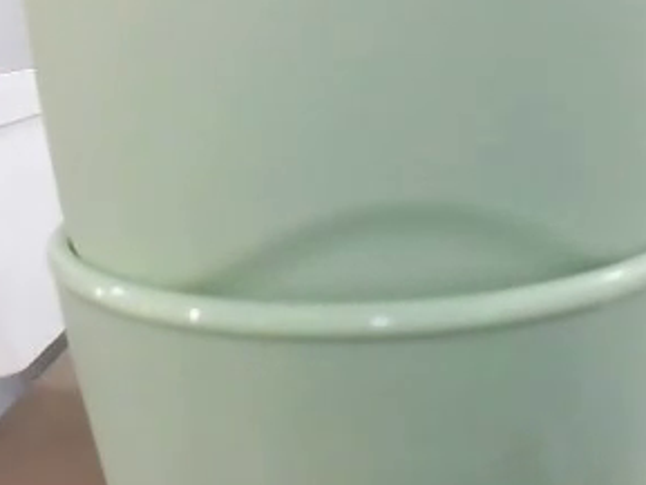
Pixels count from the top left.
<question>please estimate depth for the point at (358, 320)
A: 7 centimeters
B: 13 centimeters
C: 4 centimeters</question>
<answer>A</answer>
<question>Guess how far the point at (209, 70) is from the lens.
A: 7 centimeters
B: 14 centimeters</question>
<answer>A</answer>
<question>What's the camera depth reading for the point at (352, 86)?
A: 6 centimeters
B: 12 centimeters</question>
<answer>A</answer>
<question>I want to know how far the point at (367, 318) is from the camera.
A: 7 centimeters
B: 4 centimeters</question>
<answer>A</answer>
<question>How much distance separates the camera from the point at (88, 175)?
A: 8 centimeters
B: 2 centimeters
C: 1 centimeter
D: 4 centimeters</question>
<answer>A</answer>
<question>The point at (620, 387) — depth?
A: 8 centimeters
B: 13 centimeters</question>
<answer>A</answer>
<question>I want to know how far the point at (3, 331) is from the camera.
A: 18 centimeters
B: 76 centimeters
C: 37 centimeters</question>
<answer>C</answer>
